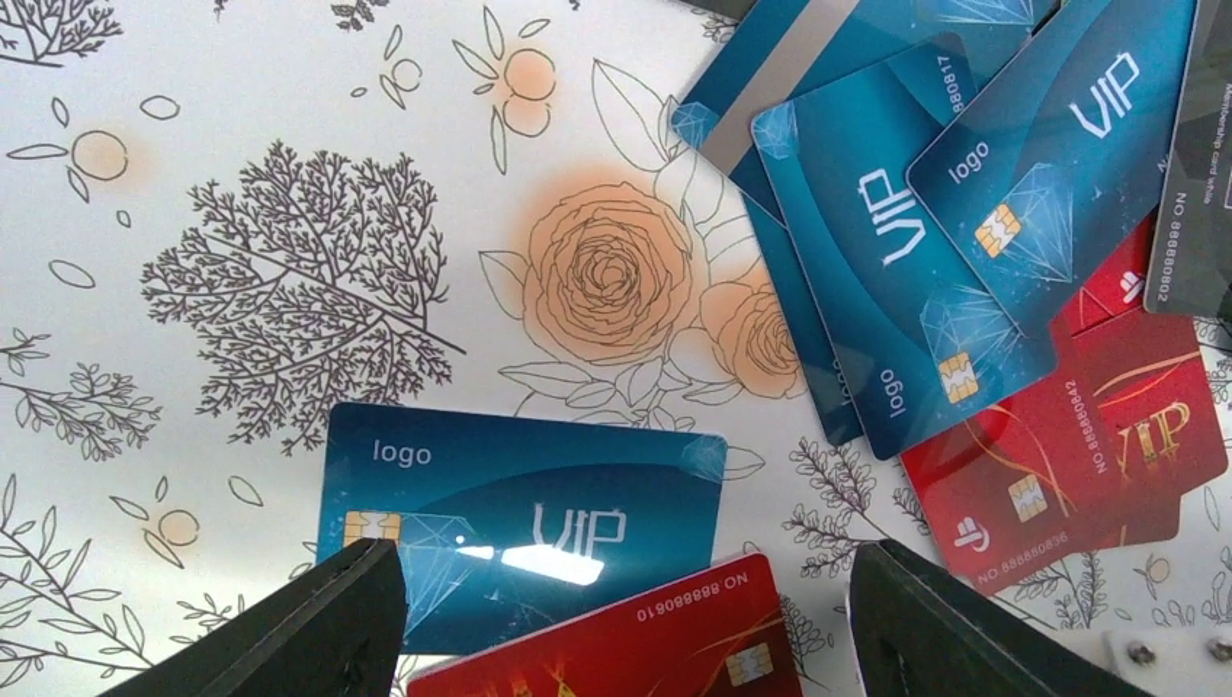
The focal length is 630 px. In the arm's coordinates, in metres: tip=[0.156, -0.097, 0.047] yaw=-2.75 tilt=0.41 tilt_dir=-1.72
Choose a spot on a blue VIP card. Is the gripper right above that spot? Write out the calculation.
Blue VIP card: at (549, 516)
Going straight down, the gripper lands at: (587, 486)
Gap right in the image ≈ -0.009 m
Gap up in the image ≈ -0.006 m
Image right, in the arm's axes = (cos(yaw), sin(yaw)) = (cos(-2.75), sin(-2.75)) = (-0.924, -0.382)
Image up, in the arm's axes = (-sin(yaw), cos(yaw)) = (0.382, -0.924)
Move = gap right · image right + gap up · image up = -0.009 · (-0.924, -0.382) + (-0.006) · (0.382, -0.924) = (0.006, 0.009) m
New position = tip + move = (0.156, -0.097) + (0.006, 0.009) = (0.162, -0.088) m
Distance to move = √(0.006² + 0.009²) = 0.011 m
Lined up (within 0.02 m)? 0.011 < 0.02, so yes
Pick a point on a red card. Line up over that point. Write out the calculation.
Red card: at (1016, 475)
Going straight down, the gripper lands at: (587, 486)
Gap right in the image ≈ 0.108 m
Gap up in the image ≈ -0.005 m
Image right, in the arm's axes = (cos(yaw), sin(yaw)) = (cos(-2.75), sin(-2.75)) = (-0.924, -0.382)
Image up, in the arm's axes = (-sin(yaw), cos(yaw)) = (0.382, -0.924)
Move = gap right · image right + gap up · image up = 0.108 · (-0.924, -0.382) + (-0.005) · (0.382, -0.924) = (-0.102, -0.037) m
New position = tip + move = (0.156, -0.097) + (-0.102, -0.037) = (0.054, -0.134) m
Distance to move = √((-0.102)² + (-0.037)²) = 0.109 m
Lined up before the move (within 0.02 m)? 0.109 ≥ 0.02, so no
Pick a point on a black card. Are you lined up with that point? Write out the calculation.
Black card: at (1192, 250)
Going straight down, the gripper lands at: (587, 486)
Gap right in the image ≈ 0.155 m
Gap up in the image ≈ 0.052 m
Image right, in the arm's axes = (cos(yaw), sin(yaw)) = (cos(-2.75), sin(-2.75)) = (-0.924, -0.382)
Image up, in the arm's axes = (-sin(yaw), cos(yaw)) = (0.382, -0.924)
Move = gap right · image right + gap up · image up = 0.155 · (-0.924, -0.382) + 0.052 · (0.382, -0.924) = (-0.123, -0.107) m
New position = tip + move = (0.156, -0.097) + (-0.123, -0.107) = (0.033, -0.204) m
Distance to move = √((-0.123)² + (-0.107)²) = 0.163 m
Lined up (within 0.02 m)? 0.163 ≥ 0.02, so no
